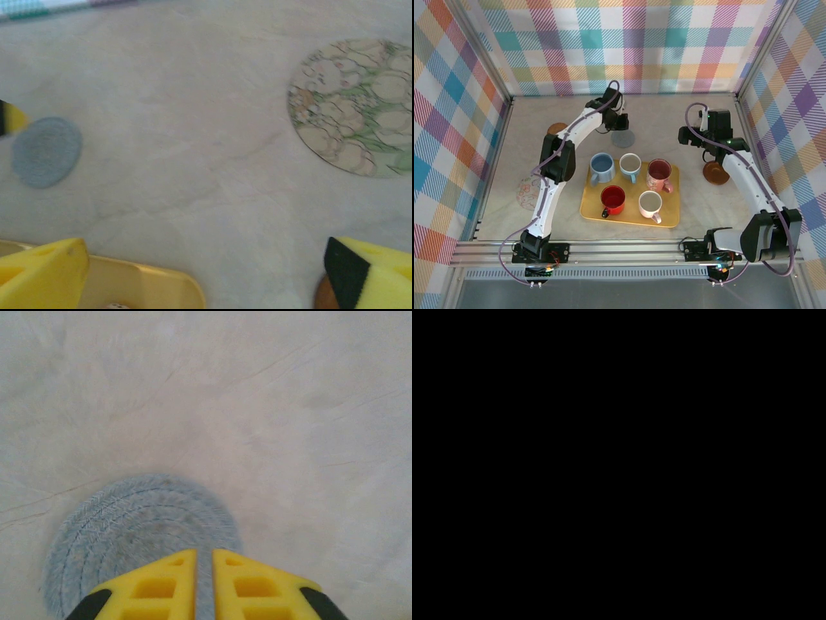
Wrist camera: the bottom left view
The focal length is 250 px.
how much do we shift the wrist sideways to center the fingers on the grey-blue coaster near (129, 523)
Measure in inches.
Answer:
left 1.5
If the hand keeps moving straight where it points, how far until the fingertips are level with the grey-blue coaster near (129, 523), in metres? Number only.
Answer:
0.038
